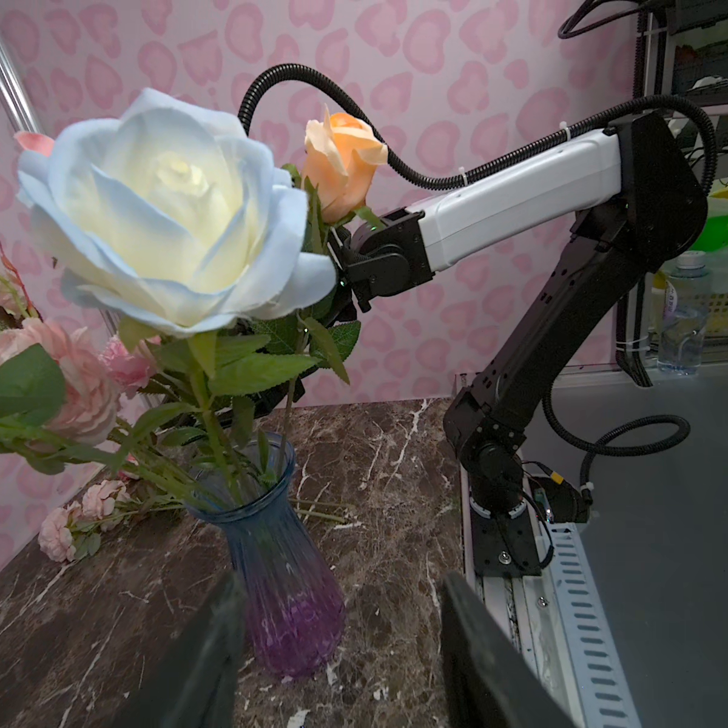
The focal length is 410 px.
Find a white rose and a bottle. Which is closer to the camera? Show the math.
White rose: pixel (165, 208), depth: about 10.8 cm
Bottle: pixel (687, 289), depth: about 61.6 cm
Depths: 10.8 < 61.6
Closer: white rose
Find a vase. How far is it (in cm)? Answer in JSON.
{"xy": [295, 613], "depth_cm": 38.6}
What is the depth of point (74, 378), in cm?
21.2
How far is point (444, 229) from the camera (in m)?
0.36
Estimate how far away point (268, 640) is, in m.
0.39
